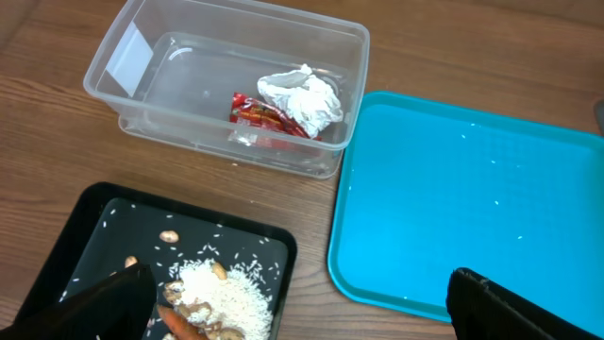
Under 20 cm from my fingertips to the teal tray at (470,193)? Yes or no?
No
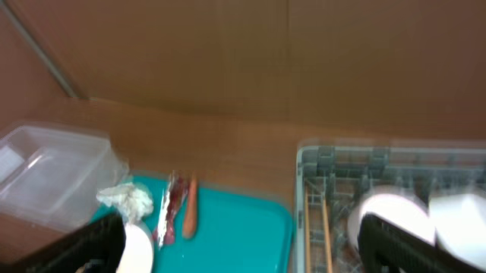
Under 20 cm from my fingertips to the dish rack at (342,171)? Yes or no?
No
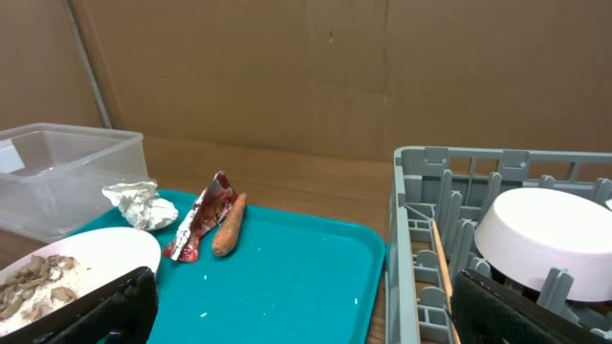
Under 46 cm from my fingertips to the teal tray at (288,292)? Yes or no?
Yes
